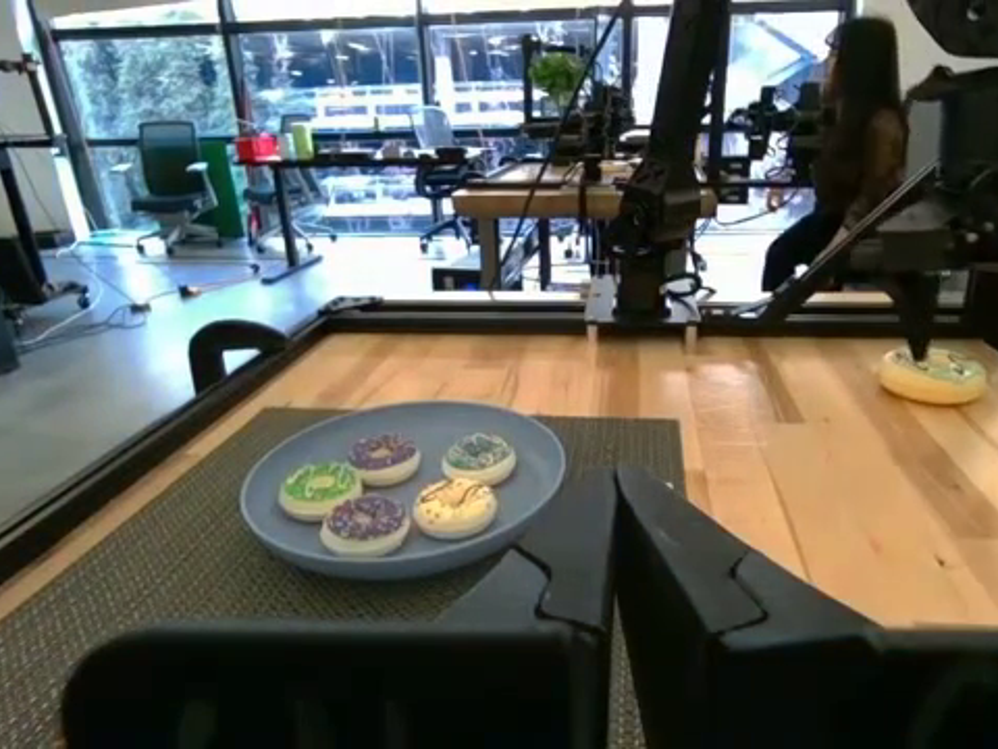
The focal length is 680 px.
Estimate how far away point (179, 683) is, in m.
0.035
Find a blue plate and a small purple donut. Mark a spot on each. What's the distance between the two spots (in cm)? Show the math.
Blue plate: at (433, 423), depth ≈ 50.9 cm
Small purple donut: at (381, 450), depth ≈ 46.4 cm
Offset across the image ≈ 3.2 cm
Depth offset = 50.9 − 46.4 = 4.5 cm
Total distance = √(offset across the image² + depth offset²) = √(3.2² + 4.5²) = 5.5 cm
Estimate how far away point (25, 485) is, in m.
2.058
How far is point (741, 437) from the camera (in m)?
0.518
